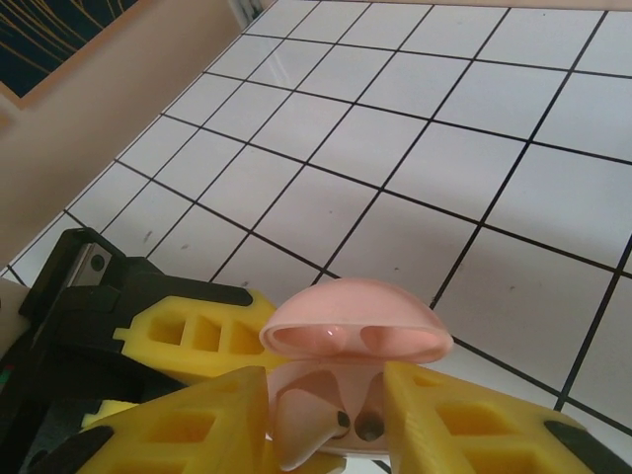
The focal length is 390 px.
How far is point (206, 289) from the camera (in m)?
0.12
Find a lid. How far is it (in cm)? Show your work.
Pixel: (346, 320)
Endpoints: (271, 316), (441, 323)
Size in the image = √((441 − 271)² + (323 − 316)²) = 170 px
Real size ≈ 3.9 cm
Depth = focal length × real size / size in the image = 390 × 3.9 / 170 = 8.9 cm
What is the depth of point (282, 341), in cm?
9.5
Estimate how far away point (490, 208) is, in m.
0.33
